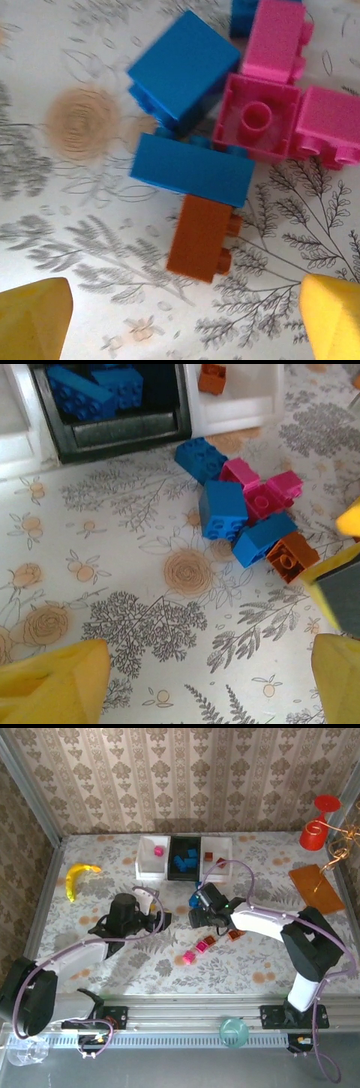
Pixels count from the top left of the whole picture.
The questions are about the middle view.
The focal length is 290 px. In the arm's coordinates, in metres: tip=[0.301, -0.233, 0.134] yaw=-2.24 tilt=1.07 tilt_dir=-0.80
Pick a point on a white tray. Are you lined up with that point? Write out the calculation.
White tray: pixel (240, 416)
Where the gripper would land if lowered vertically: (169, 697)
Error right in the picture ~ 0.052 m
Error up in the picture ~ 0.254 m
Picture right, in the arm's axes = (cos(yaw), sin(yaw)) = (cos(-2.24), sin(-2.24)) = (-0.620, -0.784)
Picture up, in the arm's axes = (-sin(yaw), cos(yaw)) = (0.784, -0.620)
Move = error right * picture right + error up * picture up = 0.052 * (-0.620, -0.784) + 0.254 * (0.784, -0.620) = (0.167, -0.198) m
Target = tip + move = (0.301, -0.233) + (0.167, -0.198) = (0.468, -0.431) m
Length of the move = sqrt(0.167**2 + (-0.198)**2) = 0.259 m
Lined up (within 0.02 m)? 0.259 >= 0.02, so no
